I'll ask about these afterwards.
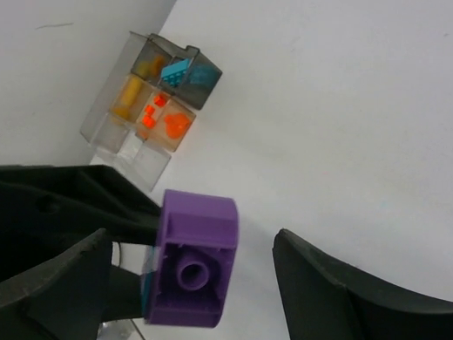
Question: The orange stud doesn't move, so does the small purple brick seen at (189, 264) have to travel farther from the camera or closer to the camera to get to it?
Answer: Farther

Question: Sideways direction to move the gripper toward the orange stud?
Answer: Left

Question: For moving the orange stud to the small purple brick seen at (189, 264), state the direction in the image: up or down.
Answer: Down

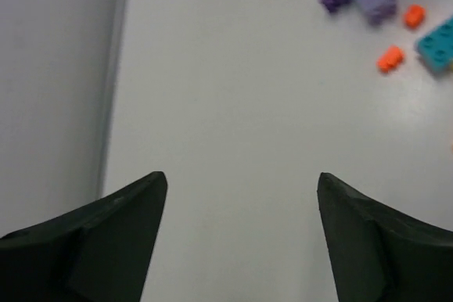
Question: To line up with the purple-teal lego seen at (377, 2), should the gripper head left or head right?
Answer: Right

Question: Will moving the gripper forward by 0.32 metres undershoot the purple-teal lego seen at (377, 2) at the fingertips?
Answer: Nope

